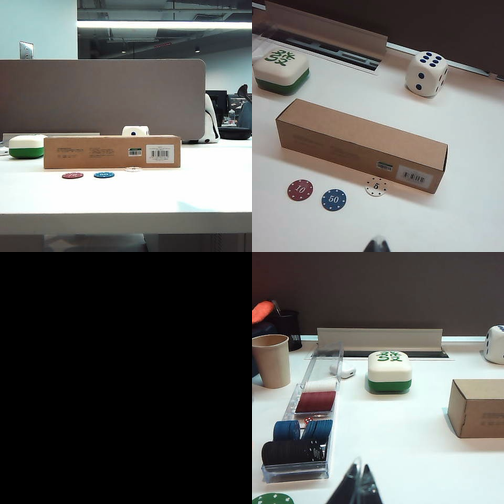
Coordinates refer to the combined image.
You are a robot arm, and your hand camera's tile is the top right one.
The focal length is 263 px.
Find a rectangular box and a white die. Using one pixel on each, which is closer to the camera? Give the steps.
Rectangular box: pixel (361, 145), depth ~ 43.4 cm
White die: pixel (427, 74), depth ~ 61.8 cm
Depths: 43.4 < 61.8
Closer: rectangular box
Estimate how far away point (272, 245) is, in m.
0.37
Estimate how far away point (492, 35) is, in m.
0.69
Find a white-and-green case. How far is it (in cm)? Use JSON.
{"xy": [281, 70], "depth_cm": 54.3}
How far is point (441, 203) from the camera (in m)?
0.47
